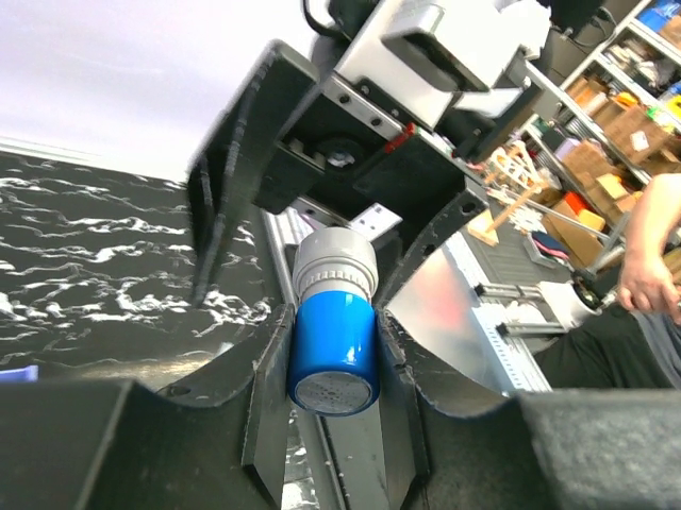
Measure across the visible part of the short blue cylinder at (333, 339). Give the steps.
True size ≈ 3.8 cm
Edges: (333, 291), (333, 415)
Size in pixels = 415 - 291 = 124 px
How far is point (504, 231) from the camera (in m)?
3.184
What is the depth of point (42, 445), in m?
0.030
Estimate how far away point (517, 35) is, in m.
0.163
